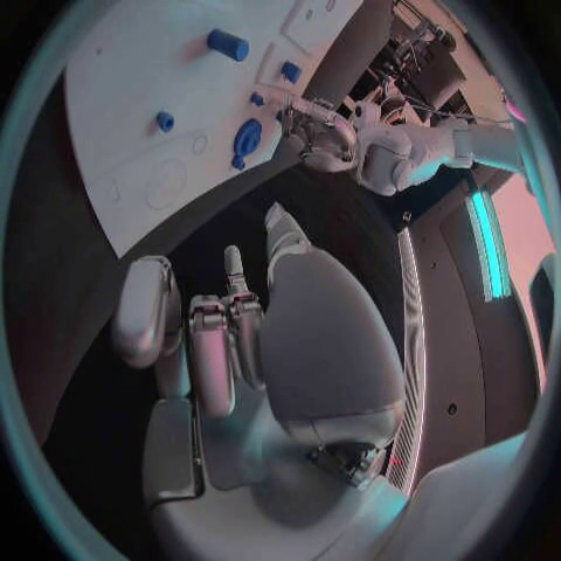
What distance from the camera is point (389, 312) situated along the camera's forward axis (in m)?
1.267

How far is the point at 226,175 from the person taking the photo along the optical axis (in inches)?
10.56

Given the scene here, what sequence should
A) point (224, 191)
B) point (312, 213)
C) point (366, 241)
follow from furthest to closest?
point (366, 241) > point (312, 213) > point (224, 191)

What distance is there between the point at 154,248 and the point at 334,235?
124.9 centimetres

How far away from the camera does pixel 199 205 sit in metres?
0.264

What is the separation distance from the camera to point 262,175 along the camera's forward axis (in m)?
0.424

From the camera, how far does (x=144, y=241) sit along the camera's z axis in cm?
18.4

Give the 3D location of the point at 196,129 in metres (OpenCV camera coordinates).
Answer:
(-0.094, -0.144, 0.139)

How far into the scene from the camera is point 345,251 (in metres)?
1.228

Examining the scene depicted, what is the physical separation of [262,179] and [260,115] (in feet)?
0.758

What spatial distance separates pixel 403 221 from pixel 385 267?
1306 millimetres

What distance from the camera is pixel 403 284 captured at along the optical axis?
159.5 centimetres

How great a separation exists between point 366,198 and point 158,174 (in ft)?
8.089

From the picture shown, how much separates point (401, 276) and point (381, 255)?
49.4 cm

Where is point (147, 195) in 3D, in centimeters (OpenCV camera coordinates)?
(-15.4, -8.2, 14.0)

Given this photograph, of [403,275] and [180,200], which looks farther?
[403,275]

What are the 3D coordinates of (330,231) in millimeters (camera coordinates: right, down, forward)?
(439, -319, 1212)

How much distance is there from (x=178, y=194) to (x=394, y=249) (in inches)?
97.68

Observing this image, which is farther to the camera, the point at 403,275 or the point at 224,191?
the point at 403,275

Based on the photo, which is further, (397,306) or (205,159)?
(397,306)

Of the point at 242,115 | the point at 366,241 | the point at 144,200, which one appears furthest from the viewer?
the point at 366,241

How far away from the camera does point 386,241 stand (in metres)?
1.773

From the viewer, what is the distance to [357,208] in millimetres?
1639
